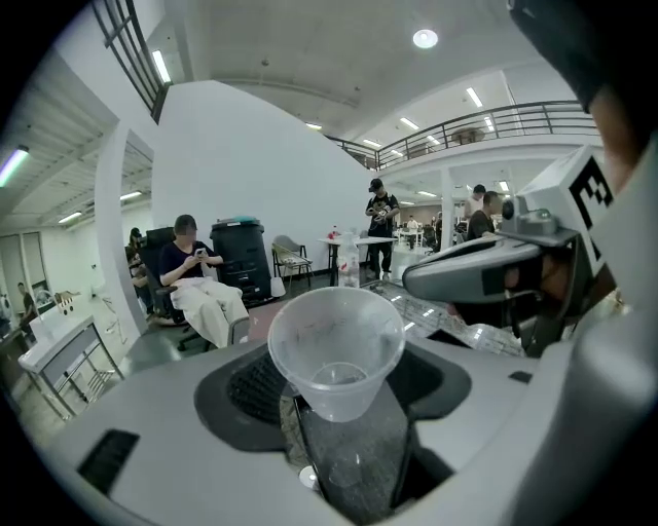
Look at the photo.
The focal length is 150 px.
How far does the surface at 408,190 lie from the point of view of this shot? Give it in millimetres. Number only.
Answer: 5606
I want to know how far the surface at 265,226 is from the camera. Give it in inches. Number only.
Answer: 88.4
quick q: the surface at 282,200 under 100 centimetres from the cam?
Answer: No
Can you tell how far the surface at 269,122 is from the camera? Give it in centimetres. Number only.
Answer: 191.5
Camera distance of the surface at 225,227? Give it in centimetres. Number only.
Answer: 137.5
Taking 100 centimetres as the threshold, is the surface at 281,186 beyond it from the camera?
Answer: Yes
